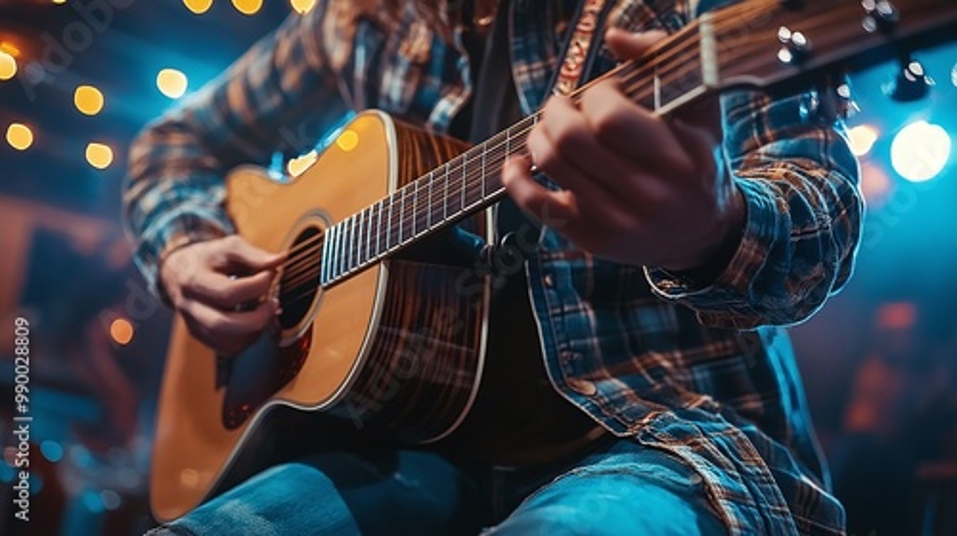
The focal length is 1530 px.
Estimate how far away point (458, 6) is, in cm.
161.3
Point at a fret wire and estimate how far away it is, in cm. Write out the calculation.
Position in the image: (364, 238)
Edges: (360, 265), (366, 207)
Apparent size = sqrt((366 - 360)^2 + (265 - 207)^2) = 58 px
True size ≈ 5.3 cm
Depth = focal length * true size / apparent size = 1530 * 5.3 / 58 = 139.8 cm
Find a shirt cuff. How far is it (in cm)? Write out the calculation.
Position in the image: (739, 270)
Edges: (699, 318), (779, 211)
Apparent size = sqrt((779 - 699)^2 + (318 - 211)^2) = 134 px
True size ≈ 10.1 cm
Depth = focal length * true size / apparent size = 1530 * 10.1 / 134 = 115.3 cm
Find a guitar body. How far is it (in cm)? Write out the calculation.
Position in the image: (322, 334)
Edges: (173, 517), (460, 142)
Apparent size = sqrt((460 - 173)^2 + (517 - 142)^2) = 472 px
True size ≈ 45.2 cm
Depth = focal length * true size / apparent size = 1530 * 45.2 / 472 = 146.5 cm
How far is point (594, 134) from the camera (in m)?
1.030
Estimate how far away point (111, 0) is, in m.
1.942
